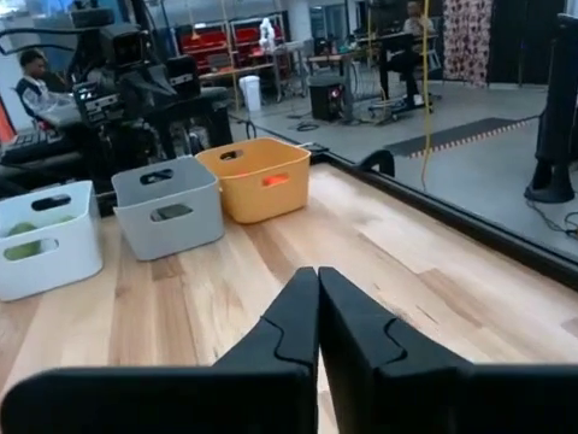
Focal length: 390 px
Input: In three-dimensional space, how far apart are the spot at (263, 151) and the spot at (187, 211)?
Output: 24.4 cm
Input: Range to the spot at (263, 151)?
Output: 71.8 cm
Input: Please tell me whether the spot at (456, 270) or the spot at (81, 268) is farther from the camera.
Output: the spot at (81, 268)
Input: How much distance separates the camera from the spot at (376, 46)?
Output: 482.5 cm
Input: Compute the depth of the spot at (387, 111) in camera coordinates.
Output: 511.1 cm
